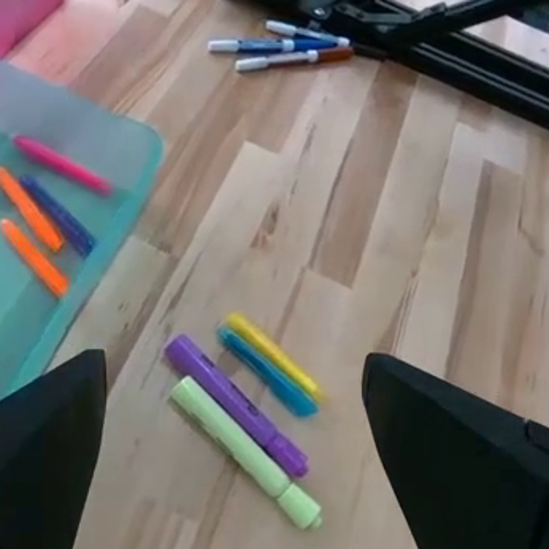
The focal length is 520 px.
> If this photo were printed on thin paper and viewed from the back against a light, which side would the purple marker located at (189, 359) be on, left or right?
right
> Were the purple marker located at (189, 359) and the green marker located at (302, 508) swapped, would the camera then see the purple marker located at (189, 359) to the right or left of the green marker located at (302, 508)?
right
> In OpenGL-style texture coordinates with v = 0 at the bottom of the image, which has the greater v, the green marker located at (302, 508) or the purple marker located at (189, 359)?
the purple marker
